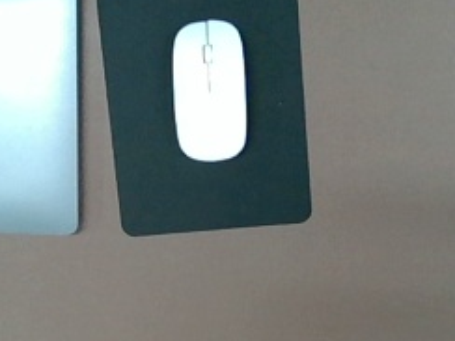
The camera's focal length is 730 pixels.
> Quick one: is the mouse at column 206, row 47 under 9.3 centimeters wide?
yes
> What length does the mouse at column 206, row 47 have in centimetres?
around 11.3 centimeters
